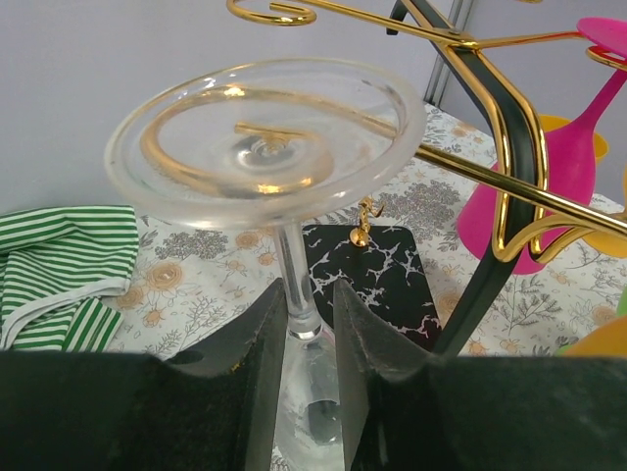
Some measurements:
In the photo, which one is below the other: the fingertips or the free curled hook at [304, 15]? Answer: The fingertips.
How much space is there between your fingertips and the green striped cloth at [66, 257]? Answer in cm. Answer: 39 cm.
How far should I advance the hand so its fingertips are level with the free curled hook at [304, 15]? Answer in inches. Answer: 5 in.
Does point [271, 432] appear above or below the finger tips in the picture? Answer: Below.
